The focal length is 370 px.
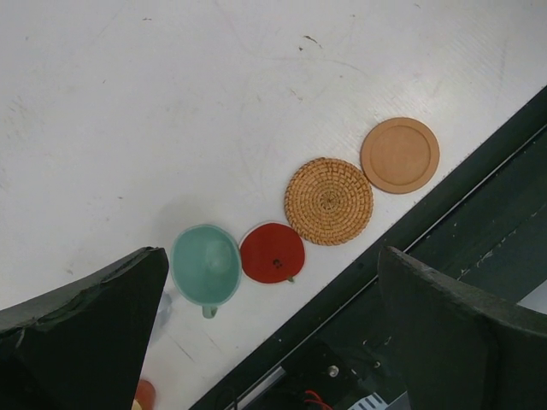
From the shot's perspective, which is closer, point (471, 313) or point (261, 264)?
point (471, 313)

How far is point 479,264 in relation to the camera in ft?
1.45

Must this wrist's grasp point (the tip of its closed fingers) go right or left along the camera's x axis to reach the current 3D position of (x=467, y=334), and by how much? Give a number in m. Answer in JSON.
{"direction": "right", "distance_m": 0.044}

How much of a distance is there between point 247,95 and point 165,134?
0.12m

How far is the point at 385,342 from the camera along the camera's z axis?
0.46 meters

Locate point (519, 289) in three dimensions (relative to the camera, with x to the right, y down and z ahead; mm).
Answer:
(292, 101, 435)

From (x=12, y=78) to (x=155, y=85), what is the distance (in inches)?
8.50

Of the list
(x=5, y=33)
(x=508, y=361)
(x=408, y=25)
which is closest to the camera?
(x=508, y=361)

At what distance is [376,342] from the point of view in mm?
465

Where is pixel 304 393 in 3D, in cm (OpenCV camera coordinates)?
(4.0, 24.3, 47.4)

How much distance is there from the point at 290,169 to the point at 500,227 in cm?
26.0

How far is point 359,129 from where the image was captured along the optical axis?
0.45m

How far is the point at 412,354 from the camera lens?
112 millimetres

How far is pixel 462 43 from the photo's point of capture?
428 millimetres

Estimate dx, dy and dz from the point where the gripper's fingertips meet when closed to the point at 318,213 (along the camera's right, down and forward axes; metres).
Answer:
(0.057, -0.010, 0.311)

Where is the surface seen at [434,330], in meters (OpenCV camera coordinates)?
(0.042, 0.033, 0.096)

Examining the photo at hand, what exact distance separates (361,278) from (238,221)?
0.17 meters

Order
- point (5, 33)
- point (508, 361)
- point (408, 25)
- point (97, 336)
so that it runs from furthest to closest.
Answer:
point (5, 33)
point (408, 25)
point (97, 336)
point (508, 361)

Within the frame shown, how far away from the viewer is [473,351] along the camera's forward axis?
0.08m

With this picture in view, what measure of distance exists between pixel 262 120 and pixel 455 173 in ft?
0.79

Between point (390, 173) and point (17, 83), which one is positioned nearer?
point (390, 173)

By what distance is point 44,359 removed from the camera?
0.07 m

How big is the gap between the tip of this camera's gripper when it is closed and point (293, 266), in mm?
330

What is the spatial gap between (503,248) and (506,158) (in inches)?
4.19

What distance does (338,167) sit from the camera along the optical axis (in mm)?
454

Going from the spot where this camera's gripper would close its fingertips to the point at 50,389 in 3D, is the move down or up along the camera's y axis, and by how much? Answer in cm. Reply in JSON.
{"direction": "down", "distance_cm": 1.8}
